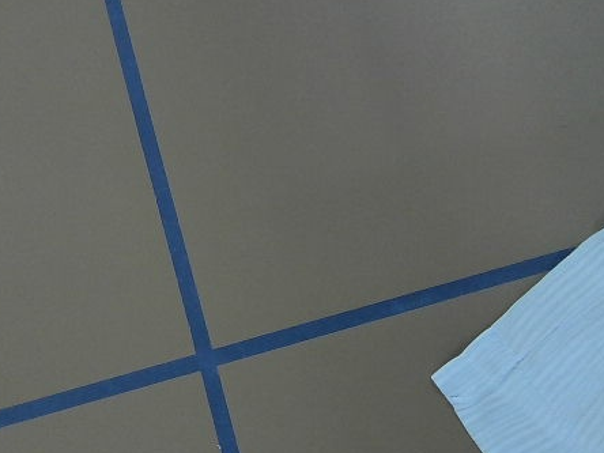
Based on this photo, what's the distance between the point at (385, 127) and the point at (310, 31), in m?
approx. 0.077 m
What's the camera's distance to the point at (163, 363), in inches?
approx. 14.3 in
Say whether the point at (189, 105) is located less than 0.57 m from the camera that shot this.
yes
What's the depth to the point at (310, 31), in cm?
approx. 40.3 cm
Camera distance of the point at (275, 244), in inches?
approx. 14.9 in
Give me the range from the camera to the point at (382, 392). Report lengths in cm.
approx. 37.2 cm
